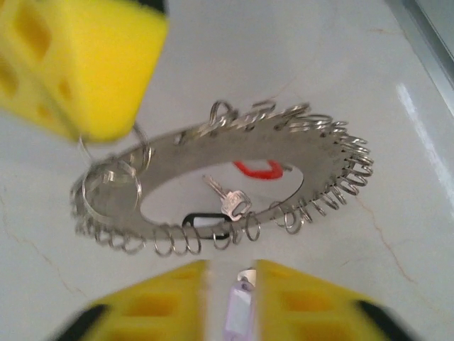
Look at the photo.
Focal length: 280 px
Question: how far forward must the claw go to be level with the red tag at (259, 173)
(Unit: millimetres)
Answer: 142 millimetres.

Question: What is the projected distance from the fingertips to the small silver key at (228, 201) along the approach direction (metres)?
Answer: 0.134 metres.

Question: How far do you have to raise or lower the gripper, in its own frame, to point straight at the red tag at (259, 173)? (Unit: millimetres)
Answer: Go 33 millimetres down.

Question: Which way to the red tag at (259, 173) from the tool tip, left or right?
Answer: Right.

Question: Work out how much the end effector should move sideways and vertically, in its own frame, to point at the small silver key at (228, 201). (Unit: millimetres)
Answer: 1 millimetre left, 55 millimetres down.

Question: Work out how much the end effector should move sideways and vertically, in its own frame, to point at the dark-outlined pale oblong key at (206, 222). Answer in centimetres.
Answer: 2.0 centimetres left, 7.3 centimetres down.

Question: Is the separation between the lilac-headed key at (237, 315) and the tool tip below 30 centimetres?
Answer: Yes.

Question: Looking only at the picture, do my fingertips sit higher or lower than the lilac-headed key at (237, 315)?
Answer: The fingertips are higher in the picture.

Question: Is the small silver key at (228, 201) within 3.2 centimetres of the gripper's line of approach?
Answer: No.

